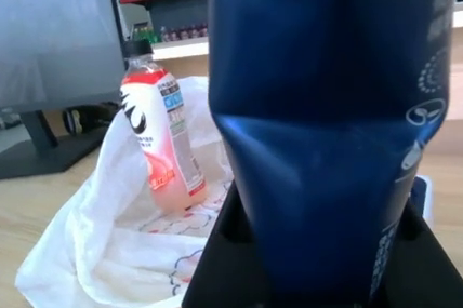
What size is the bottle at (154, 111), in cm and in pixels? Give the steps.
True span ~ 20.9 cm
Edges: (135, 41), (181, 210)
Span in the image = sqrt((181 - 135)**2 + (210 - 41)**2) = 175 px
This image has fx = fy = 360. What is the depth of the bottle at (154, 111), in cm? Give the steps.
Distance from the camera = focal length * true span / span in the image = 360 * 20.9 / 175 = 43.0 cm
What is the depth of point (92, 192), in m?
0.41
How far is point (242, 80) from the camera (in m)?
0.05
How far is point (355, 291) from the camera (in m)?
0.07
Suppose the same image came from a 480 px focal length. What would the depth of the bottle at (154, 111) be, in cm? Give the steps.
Distance from the camera = focal length * true span / span in the image = 480 * 20.9 / 175 = 57.3 cm
